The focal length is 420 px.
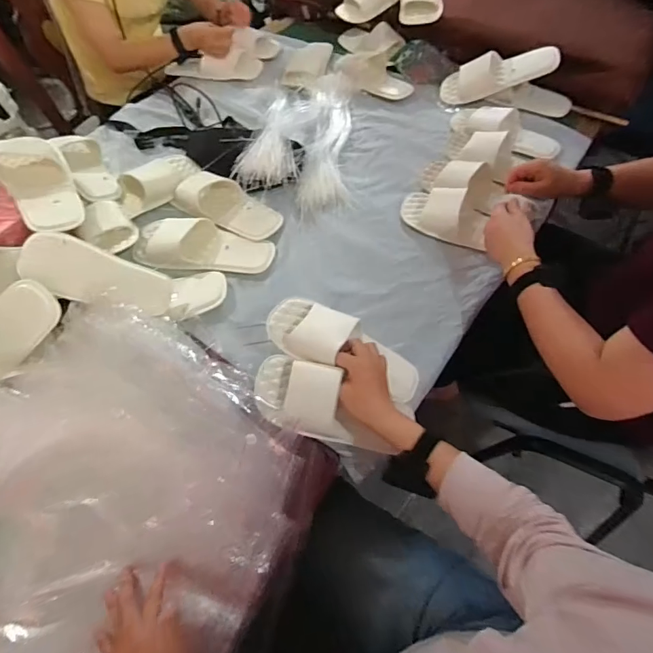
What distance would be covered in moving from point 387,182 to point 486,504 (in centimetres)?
61.9

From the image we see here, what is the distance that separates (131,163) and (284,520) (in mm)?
820

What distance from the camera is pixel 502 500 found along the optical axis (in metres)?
0.443

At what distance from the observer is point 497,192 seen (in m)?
0.811

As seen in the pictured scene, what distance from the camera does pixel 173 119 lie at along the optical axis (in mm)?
944

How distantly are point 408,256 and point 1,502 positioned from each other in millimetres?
682

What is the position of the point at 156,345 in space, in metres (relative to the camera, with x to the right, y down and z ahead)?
(-0.233, 0.026, 0.578)

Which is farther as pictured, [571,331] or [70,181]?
[70,181]

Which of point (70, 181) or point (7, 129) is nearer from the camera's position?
point (70, 181)

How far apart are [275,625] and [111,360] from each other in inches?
16.00

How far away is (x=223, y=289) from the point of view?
72.8 cm

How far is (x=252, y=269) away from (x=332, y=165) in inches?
11.25

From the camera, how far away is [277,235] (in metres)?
0.788

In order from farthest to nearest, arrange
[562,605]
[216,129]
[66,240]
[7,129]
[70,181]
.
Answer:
1. [7,129]
2. [216,129]
3. [70,181]
4. [66,240]
5. [562,605]

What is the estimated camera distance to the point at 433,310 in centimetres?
69.1

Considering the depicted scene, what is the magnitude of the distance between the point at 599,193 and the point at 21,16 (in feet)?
4.742

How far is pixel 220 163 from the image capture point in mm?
831

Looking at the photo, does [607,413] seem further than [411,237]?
No

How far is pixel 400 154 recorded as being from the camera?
2.880 ft

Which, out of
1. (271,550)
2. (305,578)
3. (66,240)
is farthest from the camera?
(66,240)

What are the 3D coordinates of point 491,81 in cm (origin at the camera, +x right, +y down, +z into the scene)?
(34.7, -51.8, 89.1)

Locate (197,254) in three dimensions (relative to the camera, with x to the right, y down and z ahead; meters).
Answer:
(-0.230, -0.128, 0.750)

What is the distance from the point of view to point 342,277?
0.735 meters
